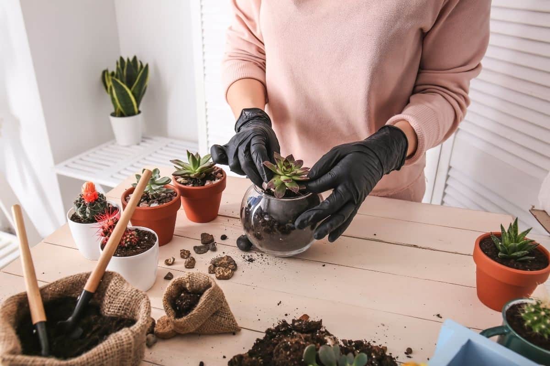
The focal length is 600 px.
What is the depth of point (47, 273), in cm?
83.9
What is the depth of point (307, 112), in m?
1.063
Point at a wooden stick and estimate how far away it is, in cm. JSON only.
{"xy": [117, 234], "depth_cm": 71.2}
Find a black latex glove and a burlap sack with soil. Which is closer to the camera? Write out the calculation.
Black latex glove: pixel (351, 179), depth ≈ 82.4 cm
Burlap sack with soil: pixel (201, 313), depth ≈ 71.8 cm
Comparison: 71.8 < 82.4
Closer: burlap sack with soil
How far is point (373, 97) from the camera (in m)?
1.000
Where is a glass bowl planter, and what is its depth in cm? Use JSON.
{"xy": [277, 221], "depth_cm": 83.7}
